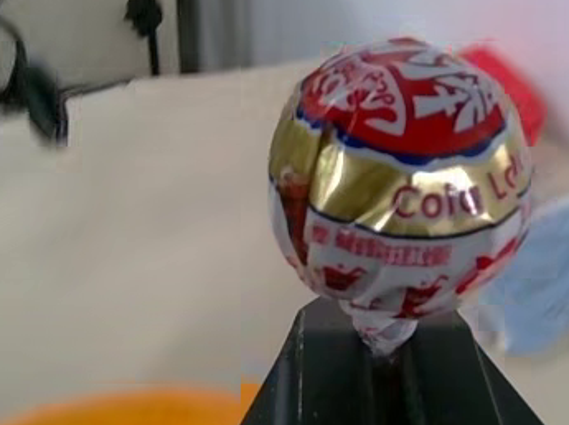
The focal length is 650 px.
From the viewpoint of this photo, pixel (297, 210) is 6.6 centimeters away.
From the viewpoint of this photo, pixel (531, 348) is 39.1 centimeters away.
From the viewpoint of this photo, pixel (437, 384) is 6.8 centimeters away.
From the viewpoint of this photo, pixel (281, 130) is 7.1 centimeters away.
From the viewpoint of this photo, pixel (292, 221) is 6.7 centimeters away.
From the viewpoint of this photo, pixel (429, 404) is 6.6 centimeters away.
